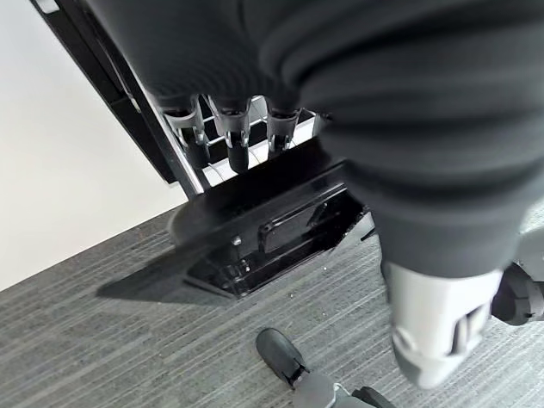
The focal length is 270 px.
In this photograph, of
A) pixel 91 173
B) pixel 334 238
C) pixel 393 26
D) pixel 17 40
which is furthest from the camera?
pixel 91 173

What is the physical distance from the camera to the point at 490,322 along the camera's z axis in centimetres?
62.6

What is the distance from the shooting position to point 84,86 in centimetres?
36.0

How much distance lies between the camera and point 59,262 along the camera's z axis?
0.642 metres

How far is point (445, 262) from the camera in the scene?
60 mm

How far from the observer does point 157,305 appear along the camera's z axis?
24.87 inches

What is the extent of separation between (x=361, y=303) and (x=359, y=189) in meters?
0.651

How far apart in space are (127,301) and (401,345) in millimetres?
690

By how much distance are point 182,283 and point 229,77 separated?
0.340 feet

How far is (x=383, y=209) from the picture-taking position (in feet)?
0.195

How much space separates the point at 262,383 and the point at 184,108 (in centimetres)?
63.4

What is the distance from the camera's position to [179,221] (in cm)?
10.9

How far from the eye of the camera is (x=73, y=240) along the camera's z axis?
60.2cm

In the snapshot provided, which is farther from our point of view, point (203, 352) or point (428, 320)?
point (203, 352)

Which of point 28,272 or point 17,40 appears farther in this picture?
point 28,272

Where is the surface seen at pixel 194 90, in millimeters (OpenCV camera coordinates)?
(-25, -37, 92)

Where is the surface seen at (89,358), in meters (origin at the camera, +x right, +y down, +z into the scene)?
(-0.410, 0.347, 0.591)

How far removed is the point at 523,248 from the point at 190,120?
344mm

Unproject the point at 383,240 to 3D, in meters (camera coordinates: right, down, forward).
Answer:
(0.028, 0.009, 0.066)

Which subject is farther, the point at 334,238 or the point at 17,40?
the point at 17,40

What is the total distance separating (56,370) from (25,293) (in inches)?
7.88

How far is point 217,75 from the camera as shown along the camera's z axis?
0.266ft

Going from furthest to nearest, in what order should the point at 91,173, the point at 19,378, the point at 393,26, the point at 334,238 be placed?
the point at 19,378 > the point at 91,173 > the point at 334,238 > the point at 393,26
